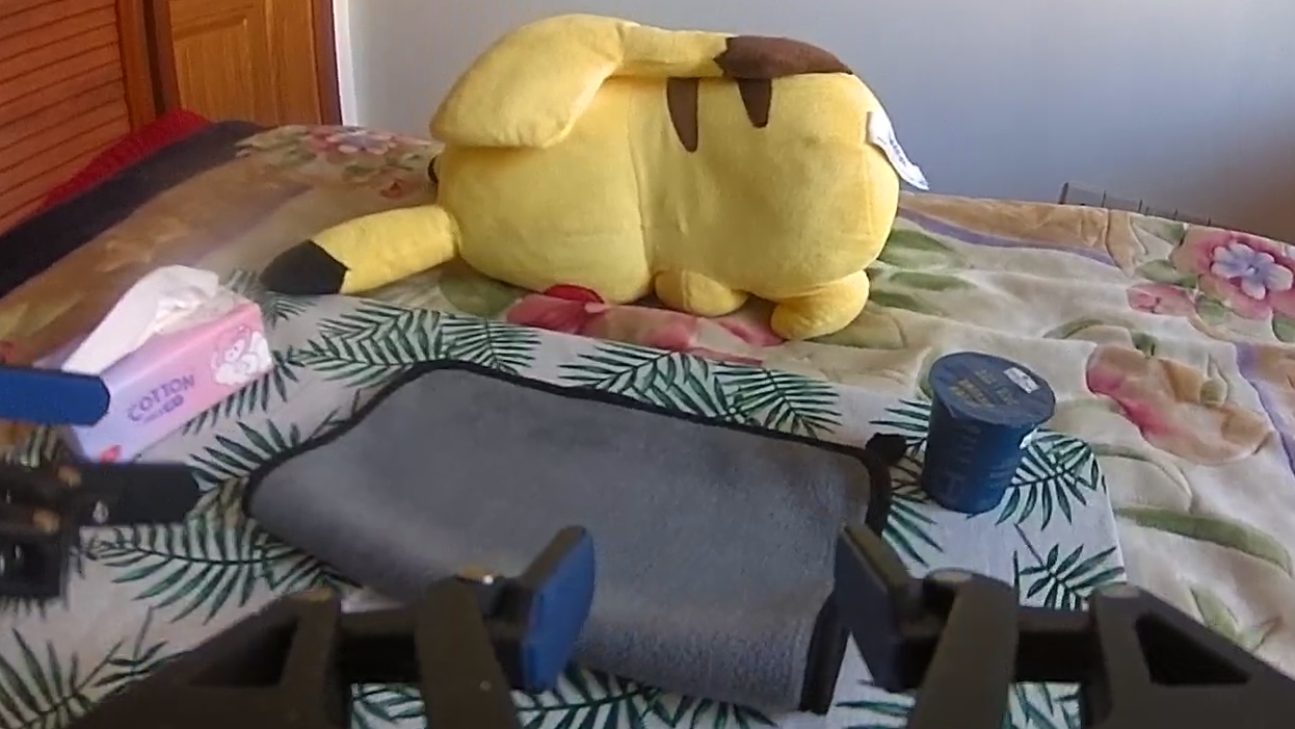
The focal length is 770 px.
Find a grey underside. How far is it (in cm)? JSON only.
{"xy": [712, 526], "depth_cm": 35.8}
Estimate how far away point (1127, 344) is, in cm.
59.2
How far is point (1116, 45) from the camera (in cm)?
127.0
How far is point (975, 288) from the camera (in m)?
0.66
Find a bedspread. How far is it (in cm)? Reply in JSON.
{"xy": [1196, 353], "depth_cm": 58.2}
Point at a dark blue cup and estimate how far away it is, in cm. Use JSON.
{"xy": [988, 405], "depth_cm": 36.7}
